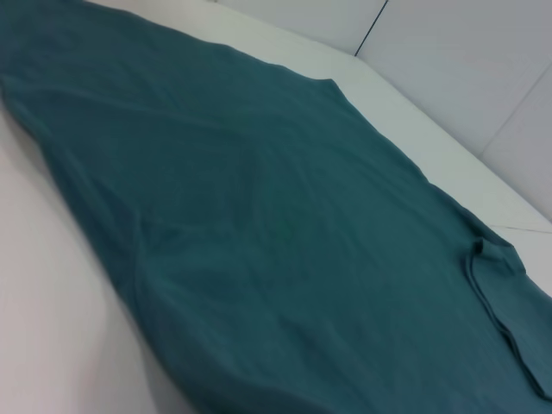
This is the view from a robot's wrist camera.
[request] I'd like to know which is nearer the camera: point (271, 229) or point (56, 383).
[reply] point (56, 383)
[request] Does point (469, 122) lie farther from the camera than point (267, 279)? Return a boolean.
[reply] true
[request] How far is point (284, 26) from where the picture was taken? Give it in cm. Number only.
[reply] 103.2
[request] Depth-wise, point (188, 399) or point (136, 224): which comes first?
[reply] point (188, 399)
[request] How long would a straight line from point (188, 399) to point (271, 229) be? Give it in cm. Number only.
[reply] 17.8
